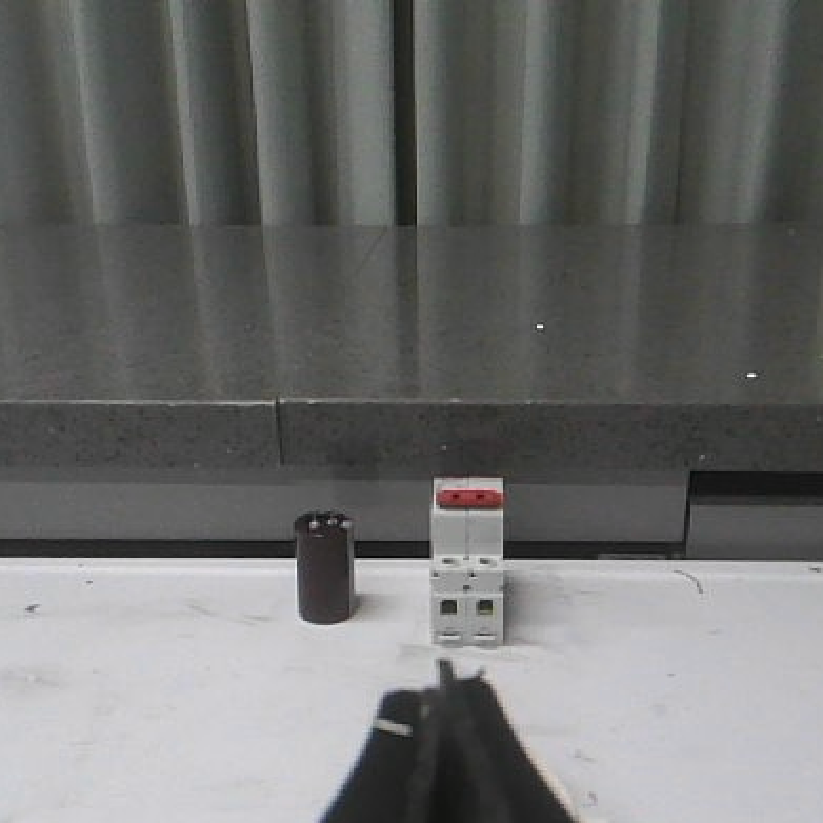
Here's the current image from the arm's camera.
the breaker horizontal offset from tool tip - 0.016m to the right
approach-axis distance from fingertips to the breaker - 0.364m
